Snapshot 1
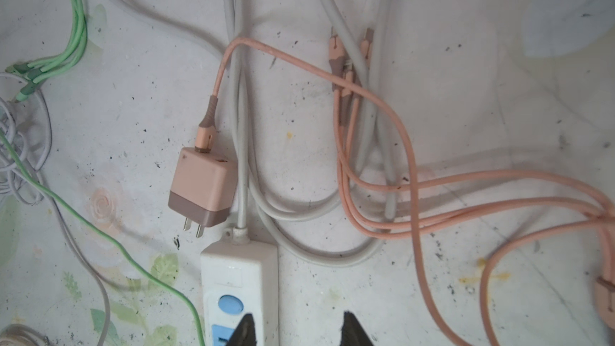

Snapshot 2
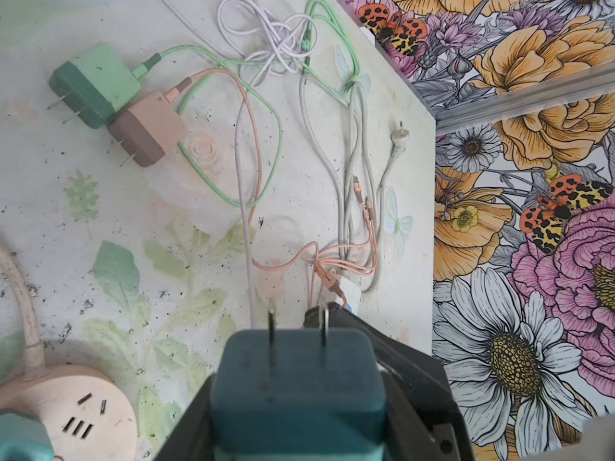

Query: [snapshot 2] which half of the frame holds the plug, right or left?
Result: Left
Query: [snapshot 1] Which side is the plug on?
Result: Left
